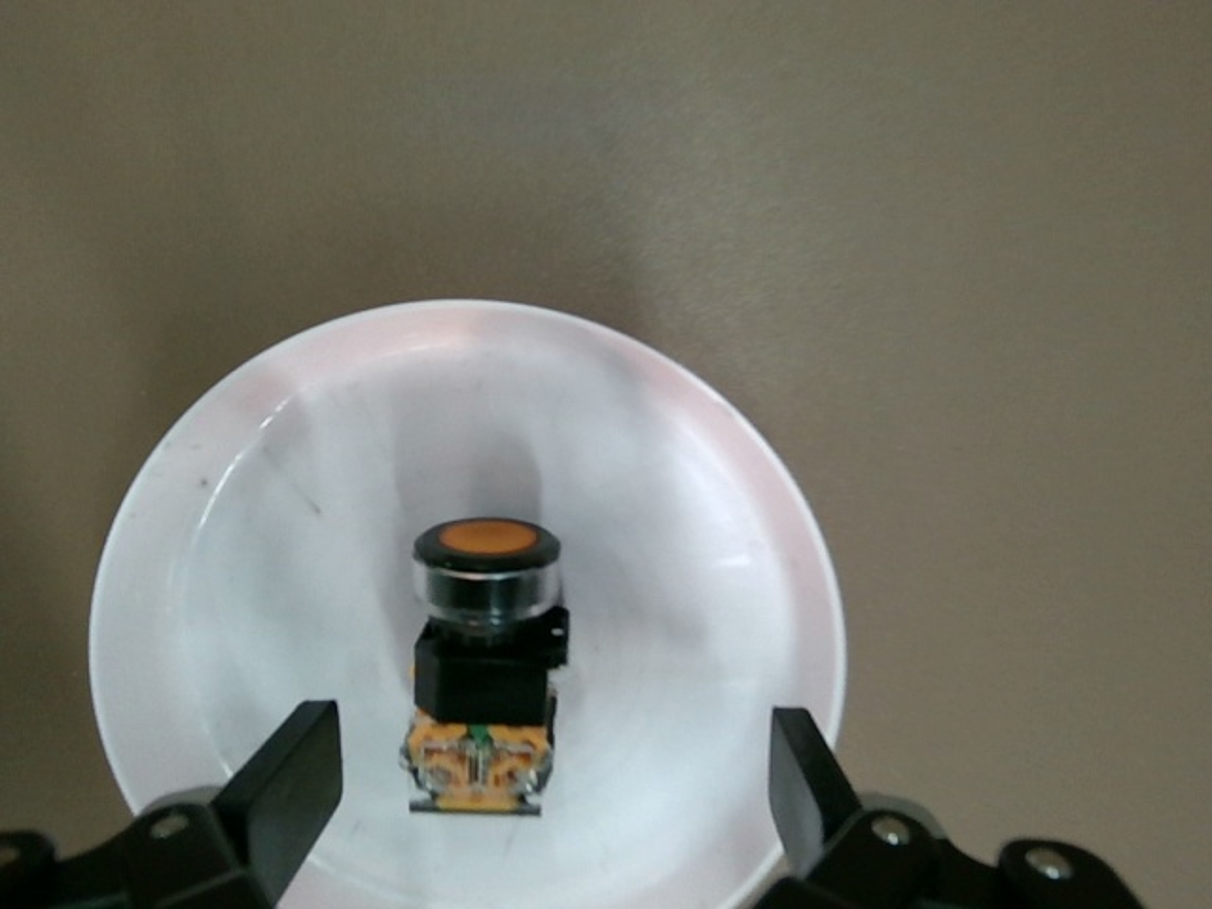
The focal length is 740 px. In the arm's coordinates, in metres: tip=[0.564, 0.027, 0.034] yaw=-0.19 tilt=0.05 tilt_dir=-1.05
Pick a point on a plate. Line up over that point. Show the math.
Plate: pixel (254, 591)
Spot straight below the gripper: (563, 695)
Gap right in the picture ≈ -0.079 m
Gap up in the picture ≈ 0.023 m
Picture right, in the arm's axes = (cos(yaw), sin(yaw)) = (cos(-0.19), sin(-0.19)) = (0.982, -0.189)
Picture up, in the arm's axes = (-sin(yaw), cos(yaw)) = (0.189, 0.982)
Move = gap right * picture right + gap up * picture up = -0.079 * (0.982, -0.189) + 0.023 * (0.189, 0.982) = (-0.073, 0.038) m
New position = tip + move = (0.564, 0.027) + (-0.073, 0.038) = (0.491, 0.065) m
Distance to move = sqrt((-0.073)^2 + 0.038^2) = 0.082 m
Already lined up (within 0.02 m)? 0.082 >= 0.02, so no
